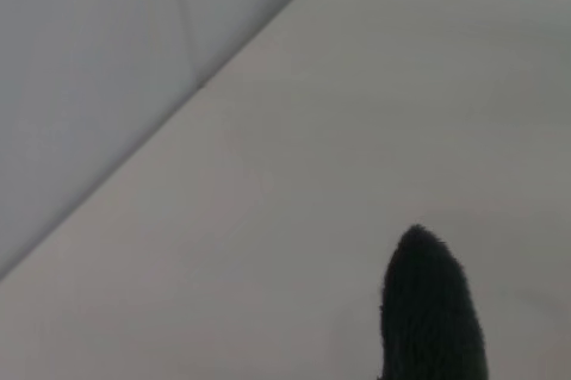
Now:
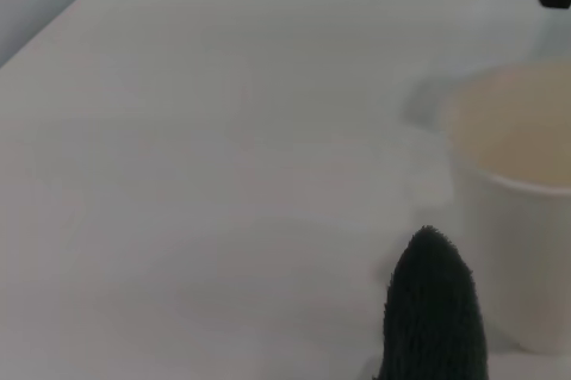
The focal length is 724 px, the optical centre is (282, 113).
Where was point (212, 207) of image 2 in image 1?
[472, 182]
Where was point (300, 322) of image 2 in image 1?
[568, 293]
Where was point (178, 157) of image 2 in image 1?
[434, 133]
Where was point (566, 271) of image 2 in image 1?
out of view
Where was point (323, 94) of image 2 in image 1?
[570, 95]
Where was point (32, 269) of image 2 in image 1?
[319, 207]
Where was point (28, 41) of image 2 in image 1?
[278, 8]
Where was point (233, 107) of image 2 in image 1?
[481, 95]
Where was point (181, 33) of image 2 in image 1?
[422, 19]
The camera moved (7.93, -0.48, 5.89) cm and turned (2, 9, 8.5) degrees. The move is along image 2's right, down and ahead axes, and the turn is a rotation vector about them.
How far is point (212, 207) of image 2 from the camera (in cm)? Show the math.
In image 1: (472, 182)
Lens distortion: small
With the camera's turn undone = (472, 182) rotated by (-2, -9, -8.5) degrees = (365, 185)
Shift in x = 365 - 212 = 153 px
Pixels from centre = 365 - 282 = 83 px
Depth = (focal length * move right - pixels from centre * move ahead) / shift = (724 * 7.93 - 83 * 5.89) / 153 = (5741.32 - 488.87) / 153 = 5252.45 / 153 = 34.3 cm
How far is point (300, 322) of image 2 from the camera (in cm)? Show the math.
In image 1: (568, 293)
Lens distortion: small
With the camera's turn undone = (568, 293) rotated by (-2, -9, -8.5) degrees = (469, 276)
Shift in x = 469 - 300 = 169 px
Pixels from centre = 469 - 282 = 187 px
Depth = (focal length * move right - pixels from centre * move ahead) / shift = (724 * 7.93 - 187 * 5.89) / 169 = (5741.32 - 1101.43) / 169 = 4639.89 / 169 = 27.5 cm
